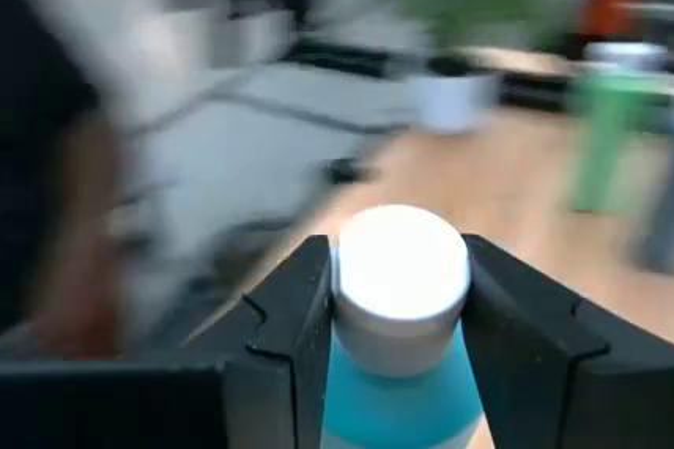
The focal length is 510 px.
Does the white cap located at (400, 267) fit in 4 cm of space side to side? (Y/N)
Y
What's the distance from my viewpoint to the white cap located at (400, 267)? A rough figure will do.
I'd say 9 cm.
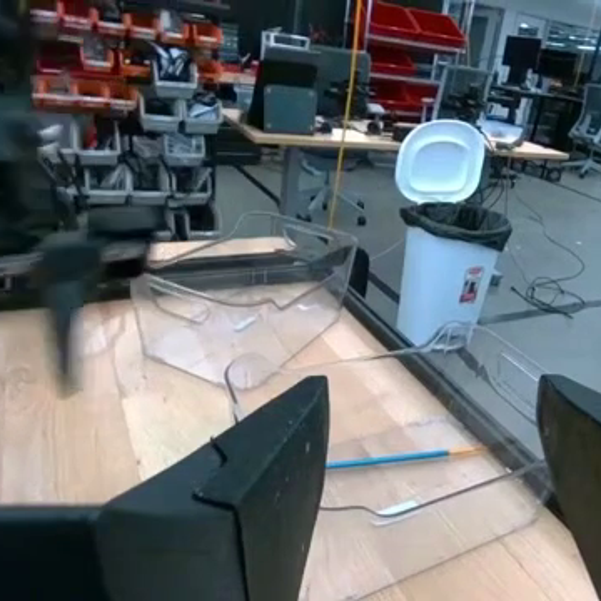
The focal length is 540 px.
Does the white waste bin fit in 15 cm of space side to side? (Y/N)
N
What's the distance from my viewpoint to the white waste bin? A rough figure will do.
I'd say 211 cm.
